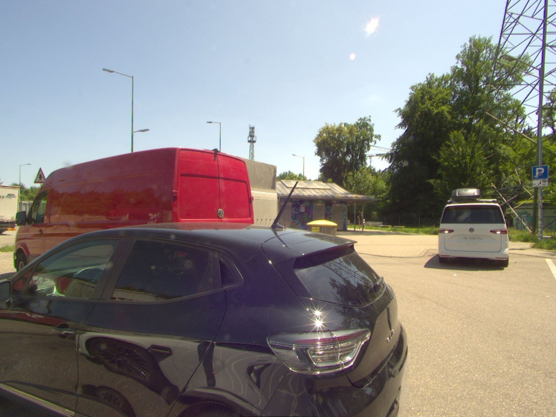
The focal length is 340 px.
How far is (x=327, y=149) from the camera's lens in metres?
62.3

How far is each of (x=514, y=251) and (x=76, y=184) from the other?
16183 millimetres

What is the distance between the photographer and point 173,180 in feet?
16.2

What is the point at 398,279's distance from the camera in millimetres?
8210

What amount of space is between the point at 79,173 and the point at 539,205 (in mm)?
41803

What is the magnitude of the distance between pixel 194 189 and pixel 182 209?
1.19ft

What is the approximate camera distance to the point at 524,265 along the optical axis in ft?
34.8

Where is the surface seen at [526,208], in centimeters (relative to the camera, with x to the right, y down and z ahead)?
(2689, 2, 3700)

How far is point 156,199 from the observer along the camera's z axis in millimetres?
5121

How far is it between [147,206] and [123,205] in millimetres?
656

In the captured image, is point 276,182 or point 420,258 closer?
point 276,182

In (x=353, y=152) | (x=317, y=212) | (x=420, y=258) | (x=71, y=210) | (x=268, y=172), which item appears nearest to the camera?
(x=71, y=210)

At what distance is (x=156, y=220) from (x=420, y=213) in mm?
50512

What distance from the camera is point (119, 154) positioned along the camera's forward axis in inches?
228

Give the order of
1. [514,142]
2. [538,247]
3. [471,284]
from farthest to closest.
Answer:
[514,142]
[538,247]
[471,284]

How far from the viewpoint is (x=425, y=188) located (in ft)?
169

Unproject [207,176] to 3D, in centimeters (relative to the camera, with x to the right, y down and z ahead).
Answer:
(-110, -48, 539)

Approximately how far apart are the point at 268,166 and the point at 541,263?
928 centimetres

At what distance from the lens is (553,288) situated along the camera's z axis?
23.4ft

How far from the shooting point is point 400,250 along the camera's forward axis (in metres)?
15.5

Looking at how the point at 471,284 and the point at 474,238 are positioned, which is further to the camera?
the point at 474,238

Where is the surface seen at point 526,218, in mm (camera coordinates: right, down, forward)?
(26909, 1009, 37006)

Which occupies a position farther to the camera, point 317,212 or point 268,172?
point 317,212
